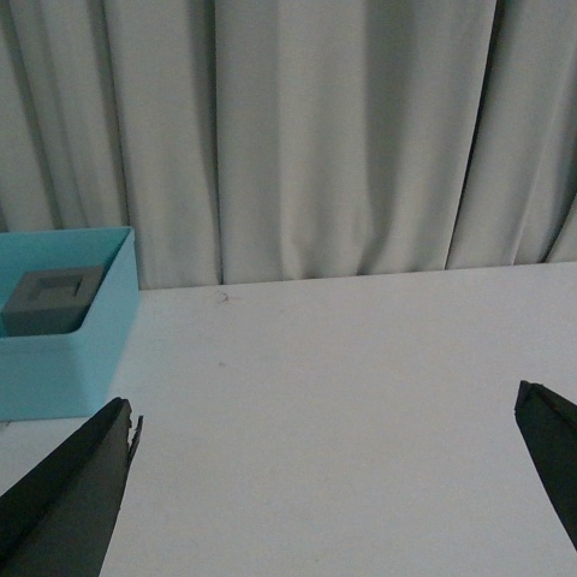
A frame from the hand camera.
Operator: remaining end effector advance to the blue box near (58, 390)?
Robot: ~25.8 centimeters
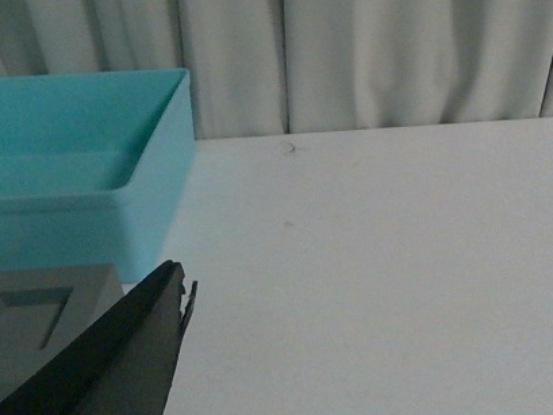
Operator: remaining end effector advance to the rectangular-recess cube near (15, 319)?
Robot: ~16.6 centimeters
